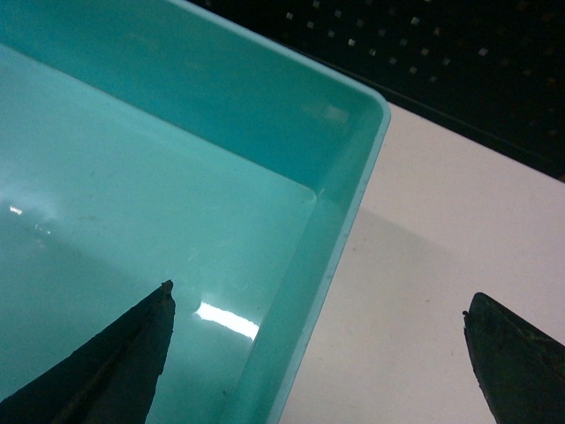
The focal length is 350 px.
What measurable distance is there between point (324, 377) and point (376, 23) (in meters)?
0.535

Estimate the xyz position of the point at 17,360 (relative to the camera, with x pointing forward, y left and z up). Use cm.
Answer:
(19.8, 15.3, -8.0)

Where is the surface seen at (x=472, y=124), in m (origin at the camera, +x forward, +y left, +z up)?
(0.636, -0.333, 0.171)

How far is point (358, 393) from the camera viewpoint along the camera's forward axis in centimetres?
22.7

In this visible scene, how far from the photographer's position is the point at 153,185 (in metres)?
0.252

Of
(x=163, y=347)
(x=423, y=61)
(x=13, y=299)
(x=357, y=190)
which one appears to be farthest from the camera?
(x=423, y=61)

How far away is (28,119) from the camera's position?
255 millimetres

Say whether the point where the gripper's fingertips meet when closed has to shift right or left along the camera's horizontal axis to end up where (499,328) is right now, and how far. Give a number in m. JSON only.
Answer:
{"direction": "right", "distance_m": 0.042}

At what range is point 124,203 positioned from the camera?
24.3 centimetres

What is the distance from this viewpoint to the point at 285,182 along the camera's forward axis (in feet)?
0.898

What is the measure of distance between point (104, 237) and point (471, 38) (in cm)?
56.1

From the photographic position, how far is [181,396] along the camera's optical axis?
0.206 meters

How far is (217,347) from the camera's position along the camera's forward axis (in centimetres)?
21.9

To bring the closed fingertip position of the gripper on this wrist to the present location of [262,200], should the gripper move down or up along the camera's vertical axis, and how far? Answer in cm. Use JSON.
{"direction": "up", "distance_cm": 3.7}

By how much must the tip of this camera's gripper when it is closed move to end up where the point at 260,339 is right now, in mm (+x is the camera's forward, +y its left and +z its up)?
(121, 27, -53)

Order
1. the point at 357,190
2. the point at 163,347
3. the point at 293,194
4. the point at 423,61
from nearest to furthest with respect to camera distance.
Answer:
the point at 163,347 < the point at 357,190 < the point at 293,194 < the point at 423,61

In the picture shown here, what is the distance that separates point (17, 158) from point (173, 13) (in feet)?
0.509

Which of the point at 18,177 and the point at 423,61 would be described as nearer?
the point at 18,177

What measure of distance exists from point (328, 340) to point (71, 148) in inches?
8.89

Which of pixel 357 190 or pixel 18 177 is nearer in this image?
pixel 357 190

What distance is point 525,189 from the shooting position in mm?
324

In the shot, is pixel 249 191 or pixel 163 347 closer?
pixel 163 347

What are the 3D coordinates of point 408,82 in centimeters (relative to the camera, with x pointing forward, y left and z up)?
(61.2, -20.7, 23.8)

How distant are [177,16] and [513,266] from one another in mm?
302

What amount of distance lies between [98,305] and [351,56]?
563mm

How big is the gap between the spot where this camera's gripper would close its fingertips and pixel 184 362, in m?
0.147

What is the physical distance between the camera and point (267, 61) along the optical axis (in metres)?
0.185
